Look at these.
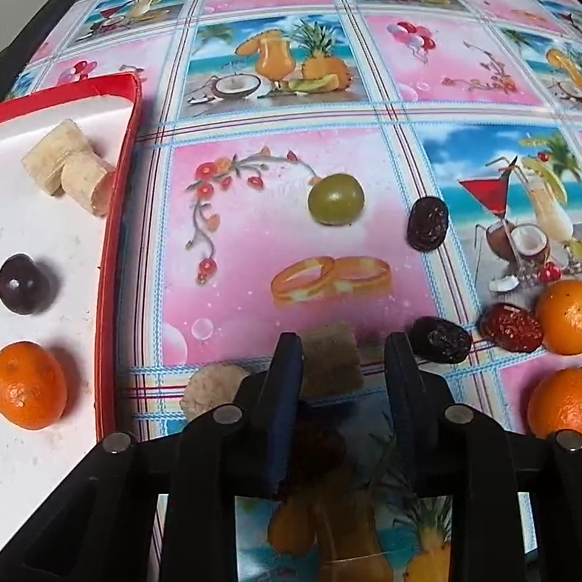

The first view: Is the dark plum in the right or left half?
Left

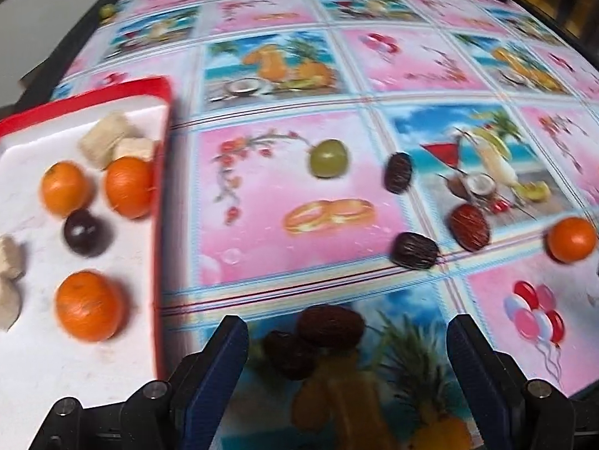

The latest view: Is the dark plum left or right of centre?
Left

